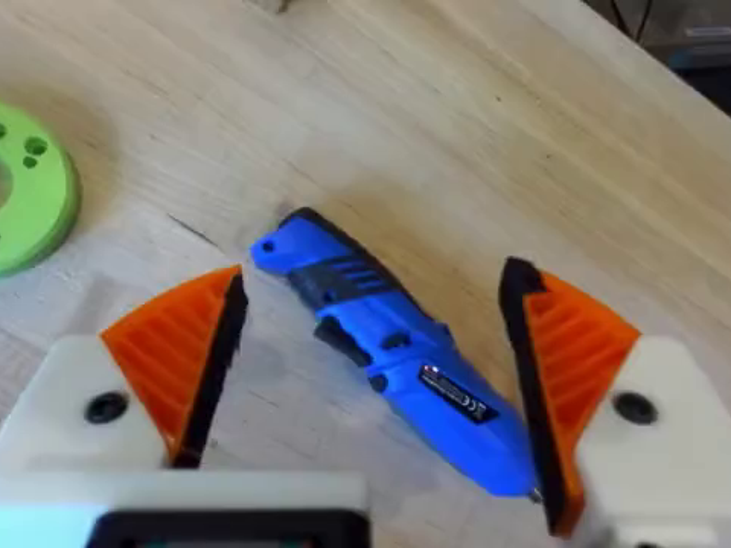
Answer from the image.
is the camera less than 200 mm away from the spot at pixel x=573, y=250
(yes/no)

No.

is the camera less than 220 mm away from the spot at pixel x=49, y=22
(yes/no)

No.

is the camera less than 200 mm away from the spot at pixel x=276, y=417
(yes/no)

No.

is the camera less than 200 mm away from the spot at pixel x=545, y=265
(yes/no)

No.

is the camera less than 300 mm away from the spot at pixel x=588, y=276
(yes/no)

No.

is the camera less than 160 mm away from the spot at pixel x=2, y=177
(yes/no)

No.

